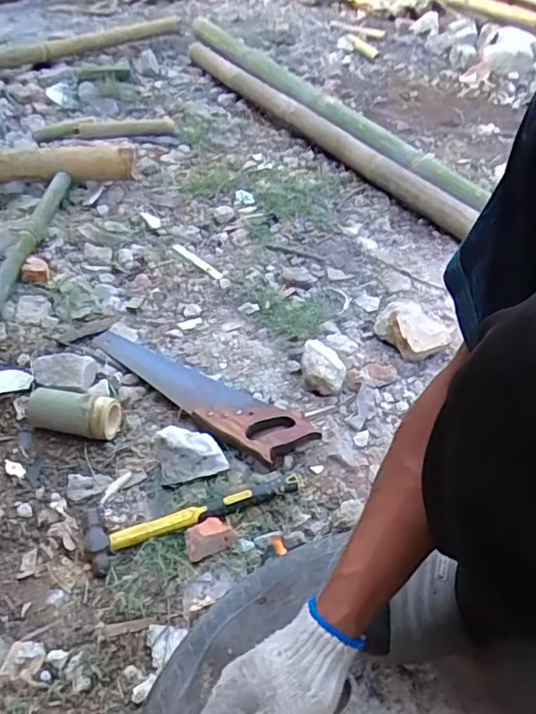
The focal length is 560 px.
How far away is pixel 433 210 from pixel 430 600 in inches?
45.24

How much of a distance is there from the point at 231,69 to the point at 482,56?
1.04 metres

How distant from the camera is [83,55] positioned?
6.944ft

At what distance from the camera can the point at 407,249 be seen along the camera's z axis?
1.35 metres

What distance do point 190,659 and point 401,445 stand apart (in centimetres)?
27.9

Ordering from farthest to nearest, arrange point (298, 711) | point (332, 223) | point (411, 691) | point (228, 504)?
point (332, 223)
point (228, 504)
point (411, 691)
point (298, 711)

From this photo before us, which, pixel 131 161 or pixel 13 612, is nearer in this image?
pixel 13 612

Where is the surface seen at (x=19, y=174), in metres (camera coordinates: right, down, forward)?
(-0.635, -0.463, 1.437)

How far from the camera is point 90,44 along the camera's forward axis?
7.408 ft

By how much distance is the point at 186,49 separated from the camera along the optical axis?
2484 mm

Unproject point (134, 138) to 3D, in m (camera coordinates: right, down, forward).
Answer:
(-0.400, -0.649, 1.712)

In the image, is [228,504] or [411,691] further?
[228,504]

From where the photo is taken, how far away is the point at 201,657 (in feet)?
1.63

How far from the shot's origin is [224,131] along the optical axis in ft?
6.07

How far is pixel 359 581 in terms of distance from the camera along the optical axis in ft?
1.35

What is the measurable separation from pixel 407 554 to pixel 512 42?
263.3 cm

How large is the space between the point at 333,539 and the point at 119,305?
71.3 cm

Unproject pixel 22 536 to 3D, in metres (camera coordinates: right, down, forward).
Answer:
(-0.343, 0.251, 0.749)

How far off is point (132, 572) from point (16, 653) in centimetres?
16.5

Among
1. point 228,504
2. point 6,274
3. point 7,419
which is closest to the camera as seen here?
point 228,504

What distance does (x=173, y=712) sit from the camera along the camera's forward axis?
1.500 feet

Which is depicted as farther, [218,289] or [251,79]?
[251,79]

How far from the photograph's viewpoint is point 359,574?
1.358ft
